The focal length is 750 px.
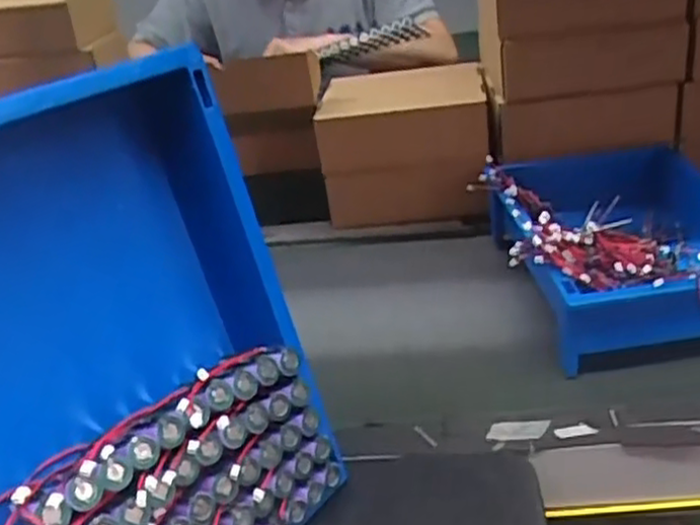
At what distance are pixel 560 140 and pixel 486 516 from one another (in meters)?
0.659

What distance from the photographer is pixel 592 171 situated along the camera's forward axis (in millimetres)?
822

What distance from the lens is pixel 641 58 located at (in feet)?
3.031

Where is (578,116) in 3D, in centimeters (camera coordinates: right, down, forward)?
(29.8, -19.0, 95.8)

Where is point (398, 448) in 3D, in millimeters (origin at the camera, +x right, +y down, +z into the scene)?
(38, 143, 577)

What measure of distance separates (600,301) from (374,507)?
23.6 centimetres

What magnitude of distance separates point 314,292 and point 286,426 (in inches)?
13.69

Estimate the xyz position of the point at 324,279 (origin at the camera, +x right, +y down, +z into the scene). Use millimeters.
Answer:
(-28, 19, 855)

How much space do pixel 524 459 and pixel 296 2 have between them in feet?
3.192

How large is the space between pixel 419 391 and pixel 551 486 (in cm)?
13.7

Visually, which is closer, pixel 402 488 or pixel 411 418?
pixel 402 488

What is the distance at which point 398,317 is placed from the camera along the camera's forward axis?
76.7 cm

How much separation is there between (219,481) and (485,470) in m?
0.199

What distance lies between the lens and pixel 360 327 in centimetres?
75.4

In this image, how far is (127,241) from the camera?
471mm

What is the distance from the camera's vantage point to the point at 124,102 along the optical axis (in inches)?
16.99

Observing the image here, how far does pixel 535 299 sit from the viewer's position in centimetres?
75.4

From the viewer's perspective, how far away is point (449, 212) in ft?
3.097

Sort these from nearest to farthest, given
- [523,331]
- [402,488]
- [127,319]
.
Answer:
[127,319] → [402,488] → [523,331]

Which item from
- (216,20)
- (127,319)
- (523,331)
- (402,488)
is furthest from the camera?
(216,20)

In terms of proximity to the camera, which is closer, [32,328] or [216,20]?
[32,328]

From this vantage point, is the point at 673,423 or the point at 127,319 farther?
the point at 673,423

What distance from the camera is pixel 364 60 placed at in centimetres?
128.3
